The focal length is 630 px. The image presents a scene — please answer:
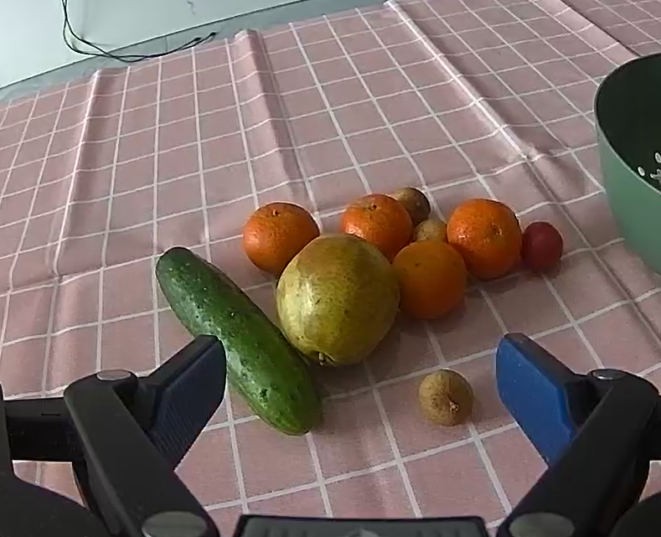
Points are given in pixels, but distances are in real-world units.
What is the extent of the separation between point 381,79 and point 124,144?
243 millimetres

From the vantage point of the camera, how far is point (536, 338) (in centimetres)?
33.1

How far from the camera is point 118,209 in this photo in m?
0.470

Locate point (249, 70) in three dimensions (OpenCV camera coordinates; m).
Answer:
(-0.082, -0.195, 0.596)

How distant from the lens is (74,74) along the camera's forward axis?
1665mm

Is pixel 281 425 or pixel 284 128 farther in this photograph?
pixel 284 128

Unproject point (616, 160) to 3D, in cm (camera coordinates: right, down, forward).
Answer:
(15.0, -5.4, 30.0)

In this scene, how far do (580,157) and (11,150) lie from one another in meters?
0.530

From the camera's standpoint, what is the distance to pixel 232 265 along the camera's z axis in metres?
0.404

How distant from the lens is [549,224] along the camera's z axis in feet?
1.177

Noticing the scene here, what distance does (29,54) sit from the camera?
5.432 feet

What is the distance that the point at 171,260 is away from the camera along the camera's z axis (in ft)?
1.212

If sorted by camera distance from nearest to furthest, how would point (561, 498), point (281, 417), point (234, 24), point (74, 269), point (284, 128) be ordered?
point (561, 498), point (281, 417), point (74, 269), point (284, 128), point (234, 24)

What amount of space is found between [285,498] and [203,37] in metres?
1.642

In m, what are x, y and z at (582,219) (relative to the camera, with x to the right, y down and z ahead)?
(0.166, -0.030, 0.387)

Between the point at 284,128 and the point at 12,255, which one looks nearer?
the point at 12,255

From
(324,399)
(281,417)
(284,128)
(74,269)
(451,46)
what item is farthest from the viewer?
(451,46)

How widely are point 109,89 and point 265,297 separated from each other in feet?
1.241

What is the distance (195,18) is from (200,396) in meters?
1.812

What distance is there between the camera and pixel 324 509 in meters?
0.283

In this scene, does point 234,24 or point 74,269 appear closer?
point 74,269

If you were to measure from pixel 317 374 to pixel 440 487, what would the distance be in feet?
0.305

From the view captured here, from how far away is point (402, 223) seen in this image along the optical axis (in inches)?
14.58
